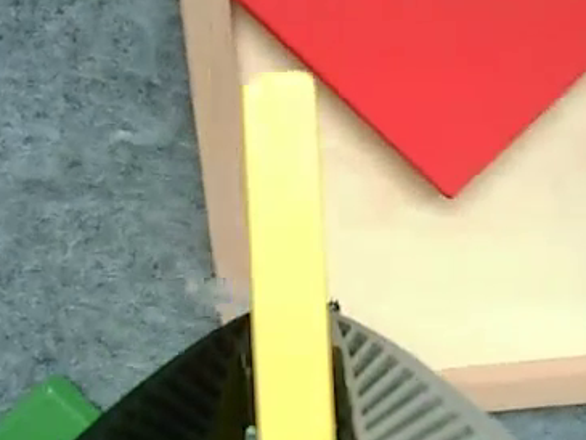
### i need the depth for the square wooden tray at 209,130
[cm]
Approximately 16.7 cm

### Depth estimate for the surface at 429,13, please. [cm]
Approximately 15.6 cm

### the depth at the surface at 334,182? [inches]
Approximately 7.0 in

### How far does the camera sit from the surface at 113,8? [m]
Approximately 0.167 m

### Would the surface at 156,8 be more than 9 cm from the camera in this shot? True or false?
True

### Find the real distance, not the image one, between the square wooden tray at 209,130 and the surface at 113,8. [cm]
Approximately 3.5 cm

